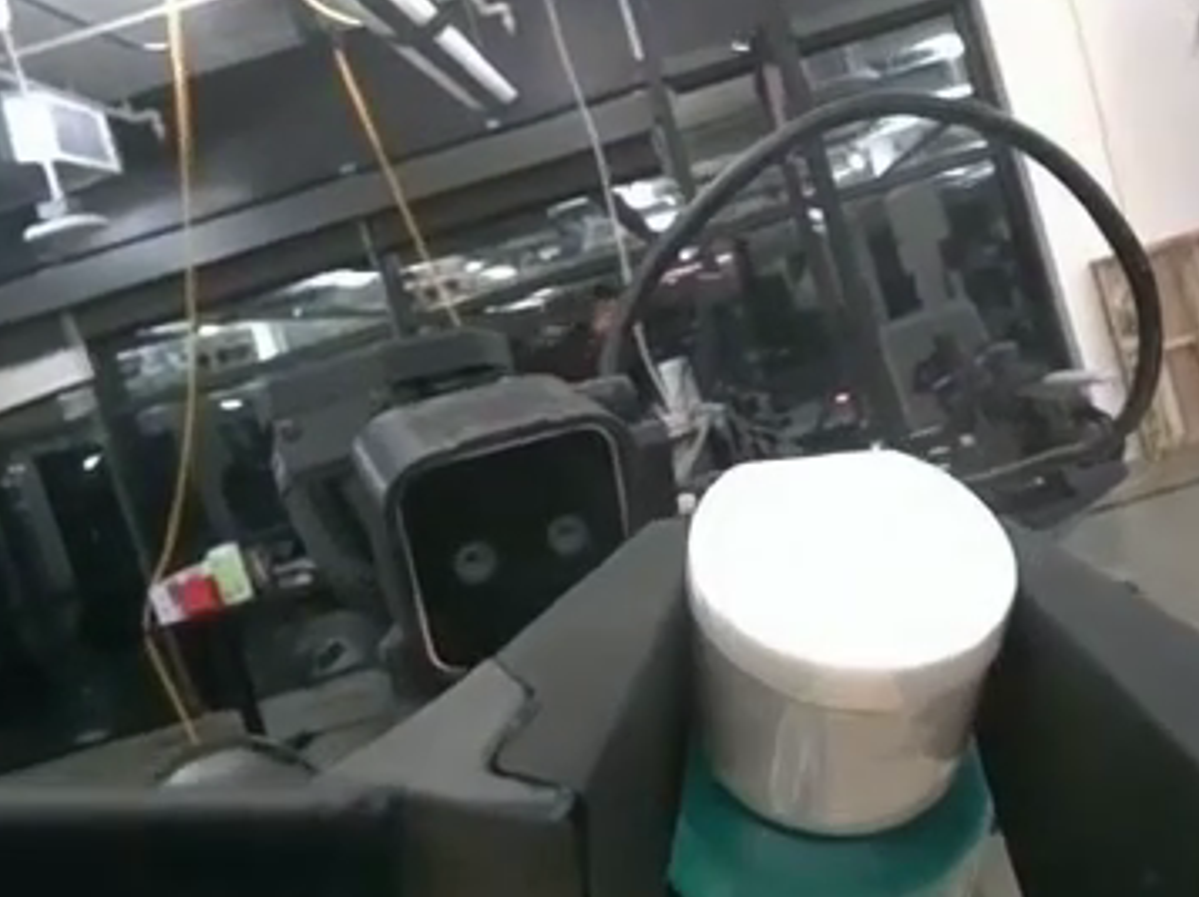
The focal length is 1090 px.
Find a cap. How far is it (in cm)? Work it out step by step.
Location: (851, 596)
Endpoints: (851, 451), (851, 834)
Span in pixels = 834 − 451 = 383 px
Physical span ≈ 3.2 cm
Depth = focal length × physical span / span in pixels = 1090 × 3.2 / 383 = 9.1 cm
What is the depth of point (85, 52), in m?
3.91
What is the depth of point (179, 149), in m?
4.36
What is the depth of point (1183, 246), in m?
4.56
